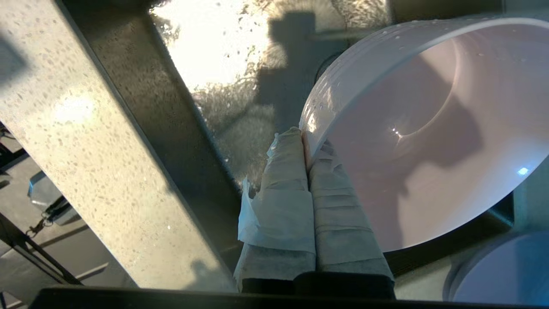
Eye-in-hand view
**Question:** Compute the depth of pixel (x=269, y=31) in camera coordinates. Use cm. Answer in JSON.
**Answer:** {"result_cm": 47.7}

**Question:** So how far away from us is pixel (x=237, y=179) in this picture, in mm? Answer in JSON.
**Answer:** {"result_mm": 540}

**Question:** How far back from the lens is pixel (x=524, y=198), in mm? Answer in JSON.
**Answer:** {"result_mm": 394}

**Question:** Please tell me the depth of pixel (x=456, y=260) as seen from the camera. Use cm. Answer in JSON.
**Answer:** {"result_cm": 42.1}

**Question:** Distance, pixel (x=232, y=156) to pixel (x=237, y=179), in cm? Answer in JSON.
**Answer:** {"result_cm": 4.9}

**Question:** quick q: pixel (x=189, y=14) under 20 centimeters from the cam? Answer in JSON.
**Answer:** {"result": false}

